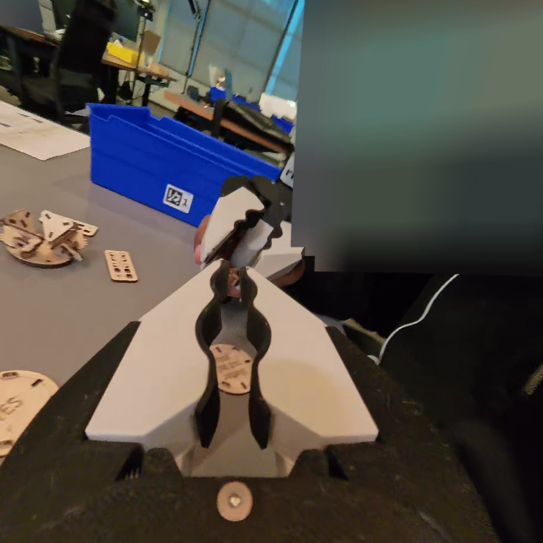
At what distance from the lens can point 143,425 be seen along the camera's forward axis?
60 mm

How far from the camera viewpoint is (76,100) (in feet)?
6.365

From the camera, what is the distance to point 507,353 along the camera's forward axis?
0.232 meters

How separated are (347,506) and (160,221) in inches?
17.24

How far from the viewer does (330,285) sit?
0.386 m

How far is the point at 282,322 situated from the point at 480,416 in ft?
0.683

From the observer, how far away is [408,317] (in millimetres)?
312

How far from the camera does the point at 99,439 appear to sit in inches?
2.22

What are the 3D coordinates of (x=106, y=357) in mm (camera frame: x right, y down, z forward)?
(-47, 24, 77)

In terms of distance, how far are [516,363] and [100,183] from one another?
20.51 inches

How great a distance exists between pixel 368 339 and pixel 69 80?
232.6 centimetres

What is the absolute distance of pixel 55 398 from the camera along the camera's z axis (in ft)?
0.210

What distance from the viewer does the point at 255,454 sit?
0.194 metres

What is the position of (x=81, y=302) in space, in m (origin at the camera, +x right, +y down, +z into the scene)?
(-0.163, 0.027, 0.235)

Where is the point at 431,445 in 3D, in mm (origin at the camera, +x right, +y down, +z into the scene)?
(33, 37, 64)

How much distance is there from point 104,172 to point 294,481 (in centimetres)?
49.1

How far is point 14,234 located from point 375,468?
0.977ft

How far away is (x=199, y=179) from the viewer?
0.430 m
